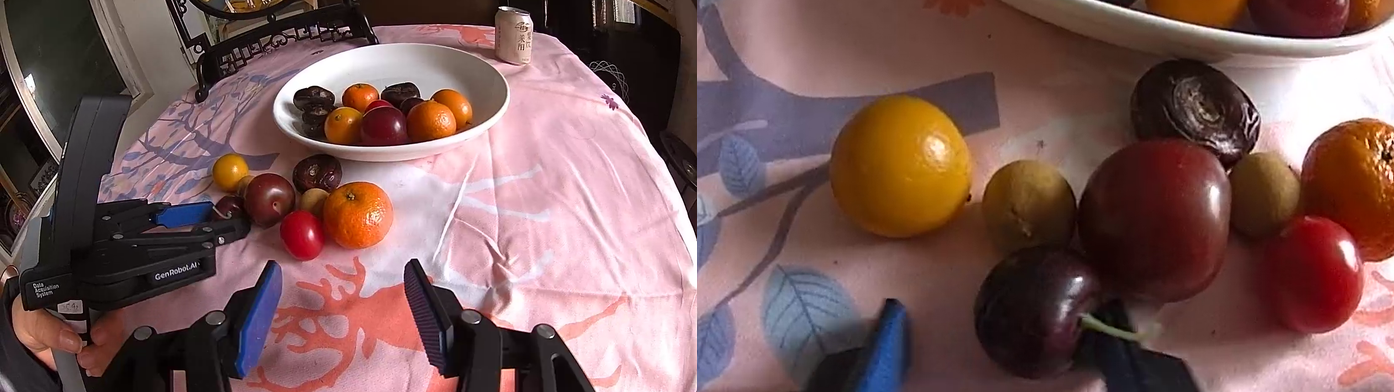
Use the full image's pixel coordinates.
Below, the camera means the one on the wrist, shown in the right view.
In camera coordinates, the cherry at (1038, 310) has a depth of 11 cm.
